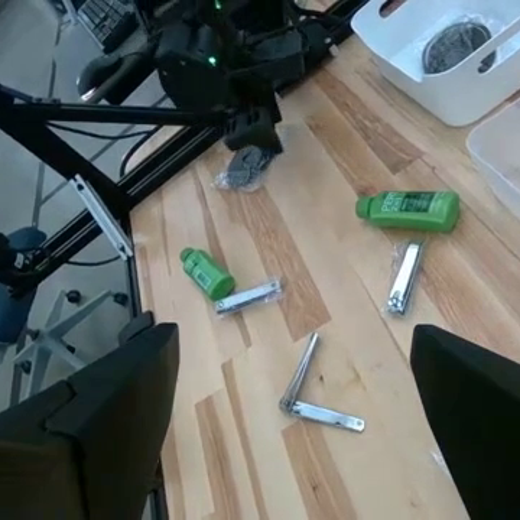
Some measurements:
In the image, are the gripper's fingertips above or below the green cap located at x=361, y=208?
Below.
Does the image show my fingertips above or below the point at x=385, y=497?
Above.
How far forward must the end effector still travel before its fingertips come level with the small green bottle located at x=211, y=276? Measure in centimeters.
~41.8cm.
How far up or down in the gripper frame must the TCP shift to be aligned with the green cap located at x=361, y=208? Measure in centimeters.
6.2cm down.
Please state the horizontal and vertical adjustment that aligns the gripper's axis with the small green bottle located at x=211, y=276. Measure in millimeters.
58mm left and 154mm down.
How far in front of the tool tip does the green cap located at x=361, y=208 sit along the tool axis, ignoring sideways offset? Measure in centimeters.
~37.8cm.
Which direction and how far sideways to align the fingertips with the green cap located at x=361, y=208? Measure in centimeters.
10.4cm right.
